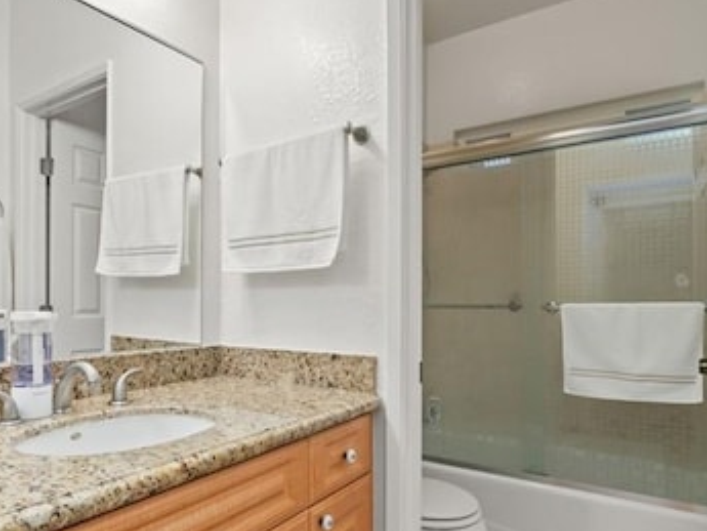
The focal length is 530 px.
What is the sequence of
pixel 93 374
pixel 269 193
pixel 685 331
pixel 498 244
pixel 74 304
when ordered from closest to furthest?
1. pixel 93 374
2. pixel 74 304
3. pixel 269 193
4. pixel 685 331
5. pixel 498 244

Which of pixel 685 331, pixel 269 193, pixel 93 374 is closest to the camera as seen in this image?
pixel 93 374

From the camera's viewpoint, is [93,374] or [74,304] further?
[74,304]

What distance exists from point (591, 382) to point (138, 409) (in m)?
1.88

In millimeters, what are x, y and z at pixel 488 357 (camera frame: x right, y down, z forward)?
(649, 468, 2736)

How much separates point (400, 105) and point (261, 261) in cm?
58

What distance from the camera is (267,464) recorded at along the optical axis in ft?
3.20

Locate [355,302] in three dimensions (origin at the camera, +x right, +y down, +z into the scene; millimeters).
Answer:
(-5, 107, 1490)

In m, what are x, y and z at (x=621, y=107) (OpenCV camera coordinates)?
(1.21, -0.72, 2.70)

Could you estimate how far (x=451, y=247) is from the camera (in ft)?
9.40

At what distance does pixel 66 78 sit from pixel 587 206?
2.17 metres

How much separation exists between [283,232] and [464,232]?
151 centimetres

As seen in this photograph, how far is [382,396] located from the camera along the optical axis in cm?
141

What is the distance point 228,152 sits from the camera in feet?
5.81

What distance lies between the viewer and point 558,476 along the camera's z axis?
2.34 meters

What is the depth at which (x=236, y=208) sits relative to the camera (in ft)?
5.37

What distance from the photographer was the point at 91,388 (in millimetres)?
1294

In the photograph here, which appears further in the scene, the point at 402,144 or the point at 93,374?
the point at 402,144

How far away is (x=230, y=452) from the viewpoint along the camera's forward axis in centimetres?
86

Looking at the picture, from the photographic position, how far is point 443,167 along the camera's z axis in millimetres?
2844

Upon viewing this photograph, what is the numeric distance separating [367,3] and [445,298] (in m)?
1.66

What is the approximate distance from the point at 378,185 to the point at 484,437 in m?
1.63

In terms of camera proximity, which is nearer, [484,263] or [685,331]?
[685,331]
